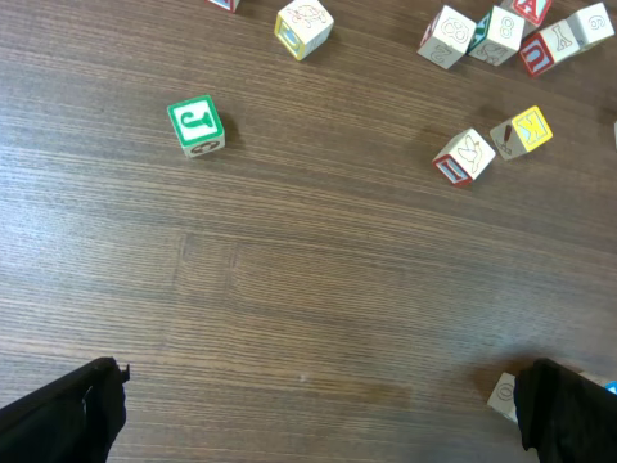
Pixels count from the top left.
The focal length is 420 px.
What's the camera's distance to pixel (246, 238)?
In camera coordinates, pixel (246, 238) has a depth of 31.1 cm.
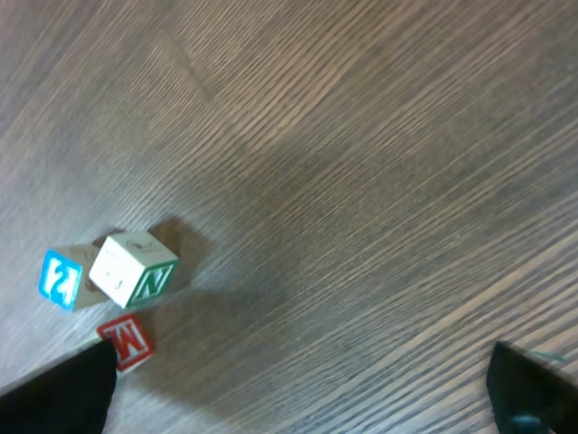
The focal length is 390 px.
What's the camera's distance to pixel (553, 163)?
In camera coordinates, pixel (553, 163) has a depth of 16.0 cm.
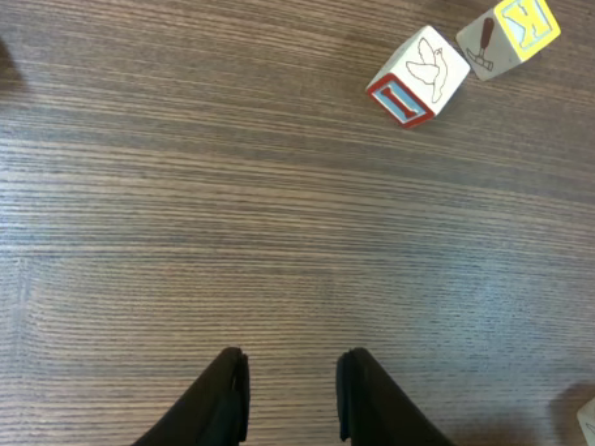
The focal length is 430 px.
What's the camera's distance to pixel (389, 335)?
In camera coordinates, pixel (389, 335) has a depth of 21.6 cm.
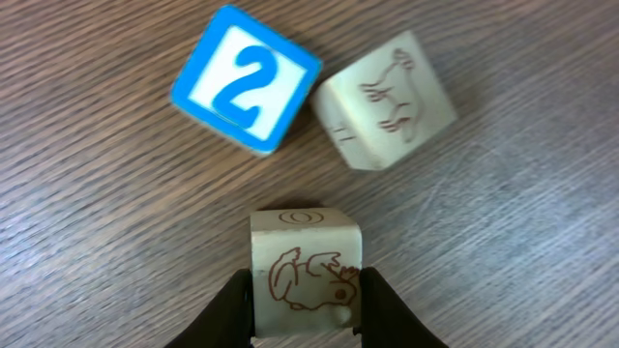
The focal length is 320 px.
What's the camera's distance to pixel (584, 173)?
In camera coordinates, pixel (584, 173) has a depth of 14.0 cm.
